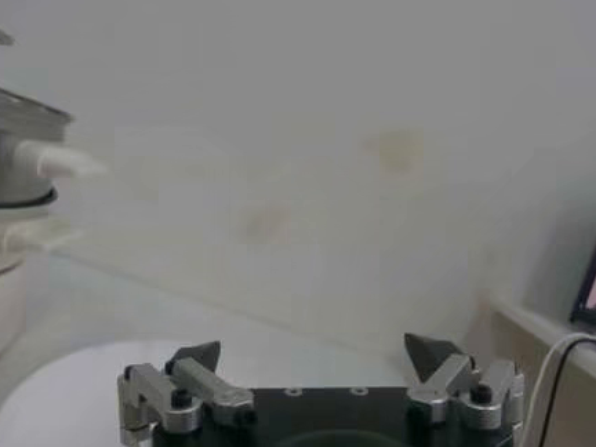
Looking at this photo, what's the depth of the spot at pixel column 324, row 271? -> 0.707 m
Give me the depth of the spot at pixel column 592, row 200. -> 0.730 m
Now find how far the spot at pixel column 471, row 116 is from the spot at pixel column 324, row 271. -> 0.321 m
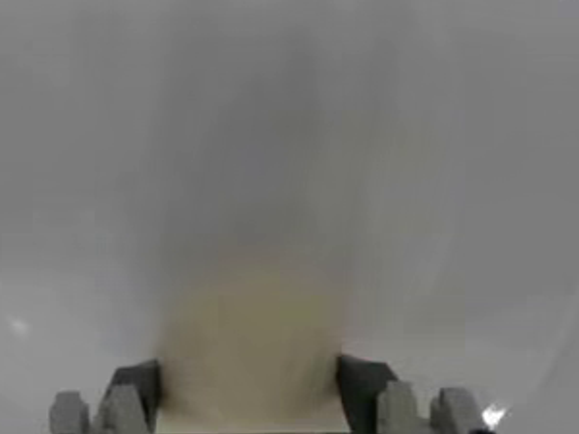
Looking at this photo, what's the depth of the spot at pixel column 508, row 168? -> 0.258 m
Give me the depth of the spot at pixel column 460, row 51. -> 0.248 m
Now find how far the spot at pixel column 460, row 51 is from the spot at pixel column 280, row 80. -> 0.069 m
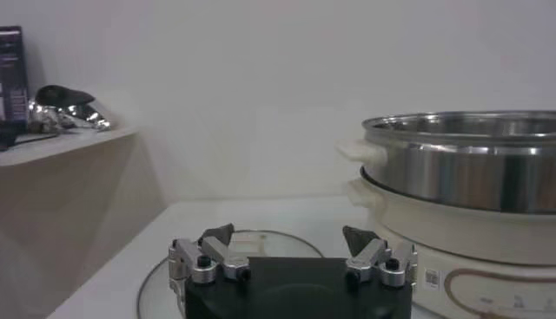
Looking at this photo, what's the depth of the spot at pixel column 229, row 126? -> 0.735 m
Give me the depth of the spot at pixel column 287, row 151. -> 0.739 m
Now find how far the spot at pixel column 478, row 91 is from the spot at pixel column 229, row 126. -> 0.600 m
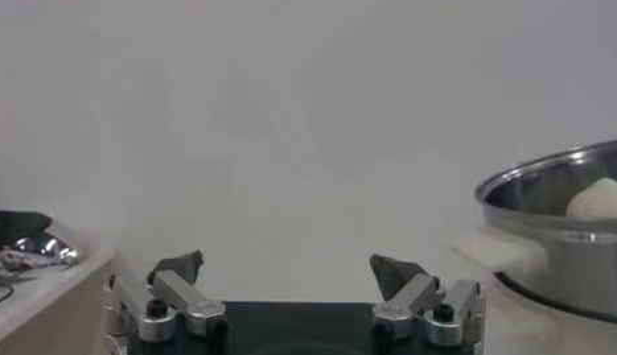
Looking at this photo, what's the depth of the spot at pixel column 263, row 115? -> 0.714 m
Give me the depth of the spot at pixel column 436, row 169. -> 0.721 m
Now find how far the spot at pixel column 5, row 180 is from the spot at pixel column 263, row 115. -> 0.475 m
